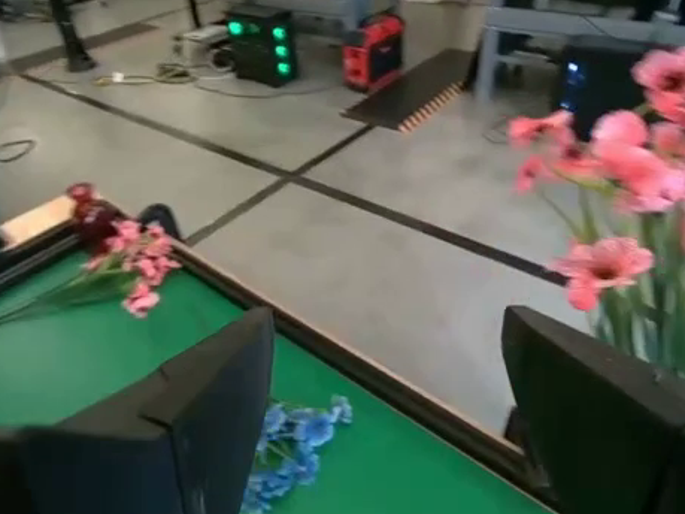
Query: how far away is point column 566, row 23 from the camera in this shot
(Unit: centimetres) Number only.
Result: 251.3
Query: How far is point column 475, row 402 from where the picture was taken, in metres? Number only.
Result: 1.448
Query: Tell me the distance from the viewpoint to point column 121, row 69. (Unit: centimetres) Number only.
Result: 392.2
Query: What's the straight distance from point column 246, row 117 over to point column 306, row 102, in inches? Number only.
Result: 16.3
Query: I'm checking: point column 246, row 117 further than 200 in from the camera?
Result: No.
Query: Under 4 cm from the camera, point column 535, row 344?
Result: No.
